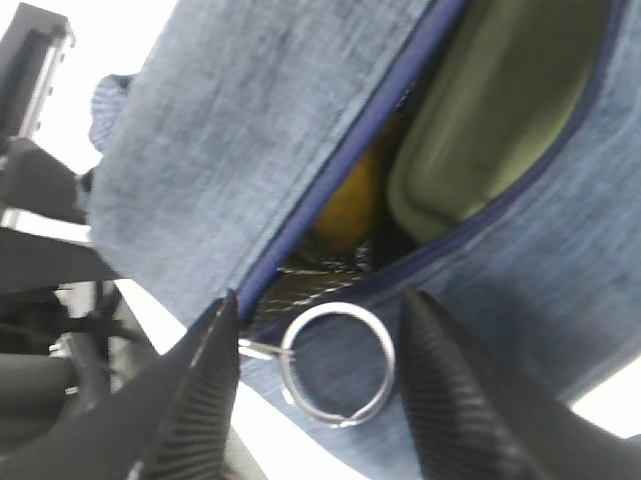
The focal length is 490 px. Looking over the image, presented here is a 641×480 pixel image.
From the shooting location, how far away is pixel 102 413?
71 millimetres

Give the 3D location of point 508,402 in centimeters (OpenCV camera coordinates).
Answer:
(2.8, 2.7, 7.4)

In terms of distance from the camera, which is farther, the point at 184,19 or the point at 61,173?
the point at 61,173

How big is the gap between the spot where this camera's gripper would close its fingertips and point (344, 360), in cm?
2.0

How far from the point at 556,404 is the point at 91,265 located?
16.8cm

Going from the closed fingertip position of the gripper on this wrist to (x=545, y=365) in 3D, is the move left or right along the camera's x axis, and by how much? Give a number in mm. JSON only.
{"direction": "right", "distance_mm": 52}

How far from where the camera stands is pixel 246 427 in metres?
0.361

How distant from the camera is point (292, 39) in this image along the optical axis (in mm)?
115

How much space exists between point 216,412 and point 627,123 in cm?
10.3

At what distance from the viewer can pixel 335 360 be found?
0.136m

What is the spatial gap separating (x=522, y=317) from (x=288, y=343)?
6.2 cm

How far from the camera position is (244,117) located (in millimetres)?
123

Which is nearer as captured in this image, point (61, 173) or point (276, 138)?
point (276, 138)

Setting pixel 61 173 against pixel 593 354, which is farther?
pixel 61 173

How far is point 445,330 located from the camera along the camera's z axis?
0.316ft

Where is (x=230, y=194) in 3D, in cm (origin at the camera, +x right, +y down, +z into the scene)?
(-2.5, -0.7, 13.3)

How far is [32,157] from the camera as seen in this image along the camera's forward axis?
17.3 cm

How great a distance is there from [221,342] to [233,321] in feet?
0.037

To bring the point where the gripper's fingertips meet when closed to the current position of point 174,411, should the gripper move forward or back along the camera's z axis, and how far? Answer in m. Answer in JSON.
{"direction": "back", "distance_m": 0.050}

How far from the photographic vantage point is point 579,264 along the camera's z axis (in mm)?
110

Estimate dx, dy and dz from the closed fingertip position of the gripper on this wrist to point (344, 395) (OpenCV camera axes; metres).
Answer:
(0.007, 0.022, 0.014)

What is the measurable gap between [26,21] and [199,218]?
12.6cm

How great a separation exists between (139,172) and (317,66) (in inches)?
2.19

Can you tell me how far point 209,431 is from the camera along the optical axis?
92 mm

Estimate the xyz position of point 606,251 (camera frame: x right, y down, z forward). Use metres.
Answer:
(0.061, 0.007, 0.107)
